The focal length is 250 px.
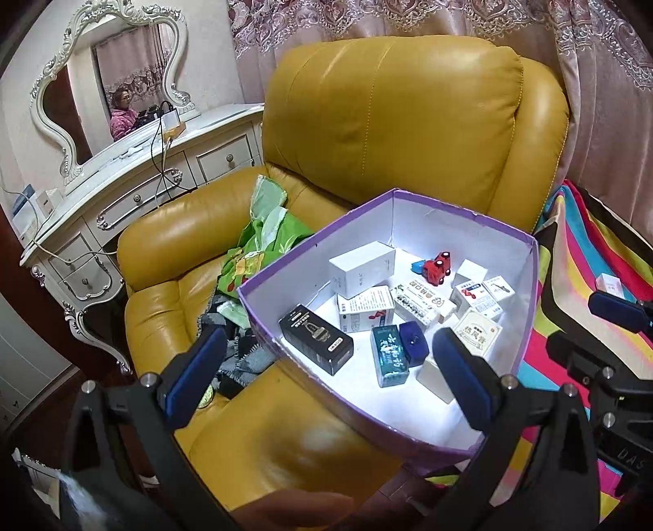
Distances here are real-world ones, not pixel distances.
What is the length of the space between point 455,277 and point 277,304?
25.0 centimetres

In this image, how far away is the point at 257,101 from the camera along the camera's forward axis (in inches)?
37.45

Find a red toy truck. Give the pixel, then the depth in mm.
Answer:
(437, 267), 340 mm

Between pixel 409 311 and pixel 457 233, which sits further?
pixel 457 233

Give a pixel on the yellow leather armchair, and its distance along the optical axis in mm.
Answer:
[388,122], 339 mm

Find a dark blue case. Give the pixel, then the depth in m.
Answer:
(413, 343), 0.255 m

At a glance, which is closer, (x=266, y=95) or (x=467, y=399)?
(x=467, y=399)

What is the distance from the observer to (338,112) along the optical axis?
0.393 metres

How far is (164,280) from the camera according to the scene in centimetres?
60.2

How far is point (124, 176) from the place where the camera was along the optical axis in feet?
1.852

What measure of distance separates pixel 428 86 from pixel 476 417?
387 mm

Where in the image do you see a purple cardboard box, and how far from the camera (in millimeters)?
(526,327), 166 millimeters

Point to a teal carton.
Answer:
(388,358)

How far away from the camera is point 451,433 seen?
19.2 cm

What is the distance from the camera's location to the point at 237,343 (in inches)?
18.12

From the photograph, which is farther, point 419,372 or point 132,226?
point 132,226

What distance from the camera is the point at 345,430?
0.231m

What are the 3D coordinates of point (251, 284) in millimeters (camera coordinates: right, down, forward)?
(-71, 18, 231)

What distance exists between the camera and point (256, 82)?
877 millimetres

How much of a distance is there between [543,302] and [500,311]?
0.528 ft

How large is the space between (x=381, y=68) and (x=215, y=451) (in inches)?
23.04

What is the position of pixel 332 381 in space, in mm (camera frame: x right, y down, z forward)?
(6, 128, 258)

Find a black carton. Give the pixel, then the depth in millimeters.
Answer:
[316,338], 261 millimeters
